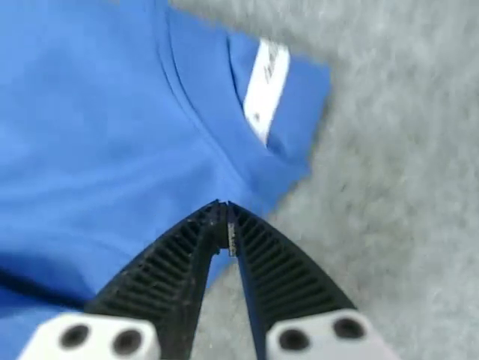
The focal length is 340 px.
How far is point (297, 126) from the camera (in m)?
0.142
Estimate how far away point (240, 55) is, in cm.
13.1
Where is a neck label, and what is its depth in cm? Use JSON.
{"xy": [266, 83], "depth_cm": 13.5}
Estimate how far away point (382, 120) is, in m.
0.143
